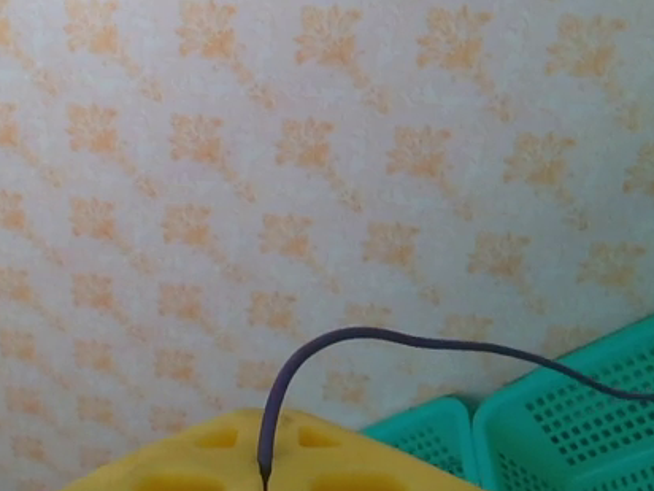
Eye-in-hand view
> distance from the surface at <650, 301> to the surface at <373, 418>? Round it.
Estimated: 30 cm.
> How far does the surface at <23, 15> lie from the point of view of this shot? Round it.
47 cm.
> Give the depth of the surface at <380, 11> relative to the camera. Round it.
It's roughly 45 cm from the lens.
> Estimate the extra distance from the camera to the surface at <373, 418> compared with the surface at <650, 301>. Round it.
It's 12 cm deeper.
